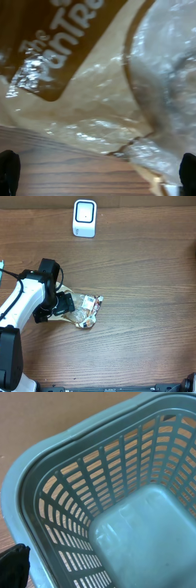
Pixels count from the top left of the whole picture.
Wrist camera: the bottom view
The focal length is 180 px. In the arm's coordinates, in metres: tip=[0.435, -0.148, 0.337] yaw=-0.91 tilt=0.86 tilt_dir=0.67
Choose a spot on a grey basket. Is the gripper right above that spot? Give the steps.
Grey basket: pixel (139, 527)
Where the gripper would land: (122, 565)
Gap right in the image ≈ 0.039 m
Gap up in the image ≈ 0.084 m
Image right, in the arm's axes = (cos(yaw), sin(yaw)) = (cos(-0.91), sin(-0.91)) = (0.614, -0.790)
Image up, in the arm's axes = (-sin(yaw), cos(yaw)) = (0.790, 0.614)
Move = gap right · image right + gap up · image up = 0.039 · (0.614, -0.790) + 0.084 · (0.790, 0.614) = (0.090, 0.021) m
New position = tip + move = (0.435, -0.148) + (0.090, 0.021) = (0.525, -0.127) m
Length of the move = √(0.090² + 0.021²) = 0.092 m
Lined up (within 0.02 m)? 0.092 ≥ 0.02, so no
